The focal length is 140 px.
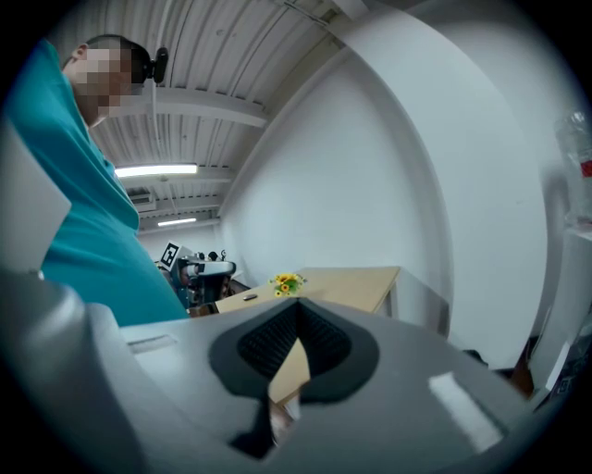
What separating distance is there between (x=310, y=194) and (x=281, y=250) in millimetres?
912

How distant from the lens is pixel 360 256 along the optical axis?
3.509ft

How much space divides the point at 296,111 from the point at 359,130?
90.9 centimetres

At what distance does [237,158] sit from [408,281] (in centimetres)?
326.1

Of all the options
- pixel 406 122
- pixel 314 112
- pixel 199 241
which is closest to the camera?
pixel 406 122

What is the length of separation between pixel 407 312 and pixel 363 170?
1.10m

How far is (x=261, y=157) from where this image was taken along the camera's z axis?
203.0 centimetres

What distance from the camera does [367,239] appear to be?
1005mm

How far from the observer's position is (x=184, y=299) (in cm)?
23.5

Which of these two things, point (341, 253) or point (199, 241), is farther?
point (199, 241)

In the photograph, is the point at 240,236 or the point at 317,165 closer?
the point at 317,165

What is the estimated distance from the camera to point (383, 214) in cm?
88.8

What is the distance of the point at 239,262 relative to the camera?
3704mm

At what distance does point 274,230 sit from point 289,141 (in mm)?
1200

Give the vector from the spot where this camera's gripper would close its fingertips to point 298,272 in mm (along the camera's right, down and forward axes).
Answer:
(15, 348, 1301)

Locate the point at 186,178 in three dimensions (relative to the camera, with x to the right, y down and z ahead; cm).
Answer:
(-216.6, -108.1, 220.2)

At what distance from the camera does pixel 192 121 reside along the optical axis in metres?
1.37

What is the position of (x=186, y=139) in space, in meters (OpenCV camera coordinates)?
(-1.757, -1.493, 1.612)

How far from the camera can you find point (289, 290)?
721 mm

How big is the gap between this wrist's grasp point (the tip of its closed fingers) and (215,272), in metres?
0.22

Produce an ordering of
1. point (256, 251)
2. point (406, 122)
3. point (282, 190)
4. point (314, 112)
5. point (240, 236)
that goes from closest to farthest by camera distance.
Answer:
point (406, 122), point (314, 112), point (282, 190), point (256, 251), point (240, 236)

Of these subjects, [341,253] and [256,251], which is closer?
[341,253]

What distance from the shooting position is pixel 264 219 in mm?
2217

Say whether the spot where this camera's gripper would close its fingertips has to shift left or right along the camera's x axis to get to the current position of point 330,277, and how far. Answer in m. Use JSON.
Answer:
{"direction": "right", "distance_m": 0.262}

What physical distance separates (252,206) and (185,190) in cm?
248.4

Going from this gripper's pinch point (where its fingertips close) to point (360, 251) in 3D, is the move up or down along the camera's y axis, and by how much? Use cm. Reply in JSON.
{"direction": "down", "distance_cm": 8.9}

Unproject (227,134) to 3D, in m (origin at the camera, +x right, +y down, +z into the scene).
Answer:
(-1.160, -1.631, 1.881)
